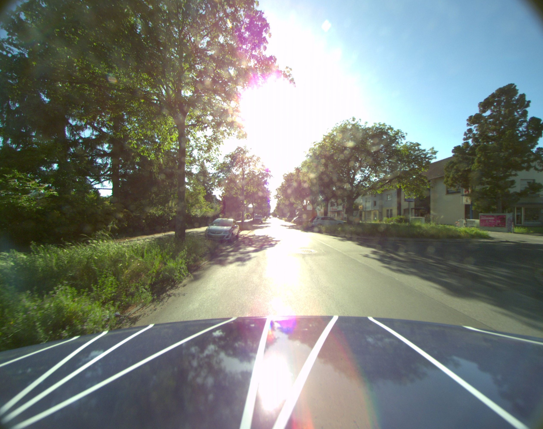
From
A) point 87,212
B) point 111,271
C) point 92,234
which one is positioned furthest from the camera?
point 92,234

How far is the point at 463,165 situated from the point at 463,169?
1932mm

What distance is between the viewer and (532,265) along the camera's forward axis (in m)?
6.67

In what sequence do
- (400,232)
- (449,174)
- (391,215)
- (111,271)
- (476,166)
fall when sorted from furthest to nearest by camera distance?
(391,215) → (449,174) → (476,166) → (400,232) → (111,271)

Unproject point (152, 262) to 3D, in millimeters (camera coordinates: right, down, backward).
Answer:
(-2949, 1189, -4826)

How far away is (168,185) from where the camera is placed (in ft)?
62.2

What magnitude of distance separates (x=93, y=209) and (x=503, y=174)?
32.7 m

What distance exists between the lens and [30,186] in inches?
303

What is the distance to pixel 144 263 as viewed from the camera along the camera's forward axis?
418 centimetres

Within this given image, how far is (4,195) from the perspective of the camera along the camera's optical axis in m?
6.58

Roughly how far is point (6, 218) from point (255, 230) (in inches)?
700

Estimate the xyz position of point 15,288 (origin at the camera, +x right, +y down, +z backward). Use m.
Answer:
(-3.90, 1.13, -2.93)

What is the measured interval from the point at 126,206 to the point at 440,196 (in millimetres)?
36263

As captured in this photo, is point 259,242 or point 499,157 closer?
point 259,242

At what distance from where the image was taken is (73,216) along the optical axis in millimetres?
8917

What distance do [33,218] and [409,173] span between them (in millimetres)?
23265

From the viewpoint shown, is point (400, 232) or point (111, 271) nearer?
point (111, 271)

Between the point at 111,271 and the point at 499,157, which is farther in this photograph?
the point at 499,157

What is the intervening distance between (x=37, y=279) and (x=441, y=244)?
1617 centimetres

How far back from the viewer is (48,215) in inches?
309

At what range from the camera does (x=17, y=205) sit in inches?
241

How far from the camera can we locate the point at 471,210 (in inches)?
798

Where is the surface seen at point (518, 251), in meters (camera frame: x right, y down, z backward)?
(11.11, 1.69, -8.89)
